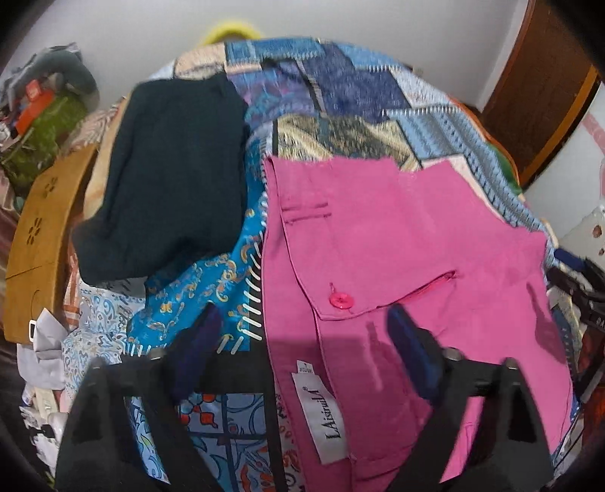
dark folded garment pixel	<170, 182>
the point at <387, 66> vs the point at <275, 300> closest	point at <275, 300>
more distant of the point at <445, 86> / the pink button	point at <445, 86>
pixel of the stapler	not visible
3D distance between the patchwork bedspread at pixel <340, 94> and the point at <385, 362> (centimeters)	48.5
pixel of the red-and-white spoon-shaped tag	red-and-white spoon-shaped tag not found
